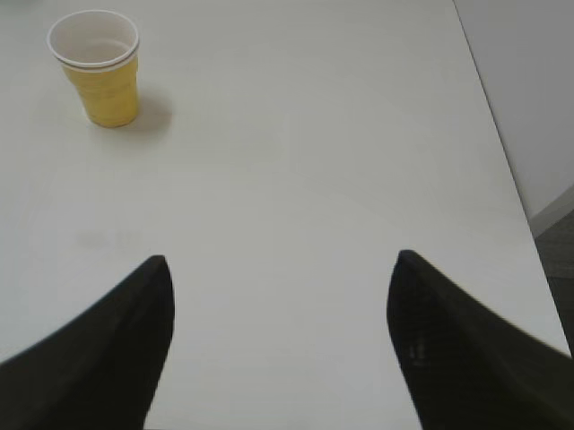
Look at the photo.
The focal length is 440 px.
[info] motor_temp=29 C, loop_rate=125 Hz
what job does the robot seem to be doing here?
probably reaching for a cup
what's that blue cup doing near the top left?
it's yellow, not blue, and just standing there
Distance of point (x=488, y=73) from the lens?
about 21 in
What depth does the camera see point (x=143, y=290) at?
about 4 in
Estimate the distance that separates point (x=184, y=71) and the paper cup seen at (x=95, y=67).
about 6 in
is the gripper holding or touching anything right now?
no, the gap between its two dark fingers looks empty.
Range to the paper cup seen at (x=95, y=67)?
about 14 in
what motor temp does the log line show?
the log line shows a motor temp of 29 c.
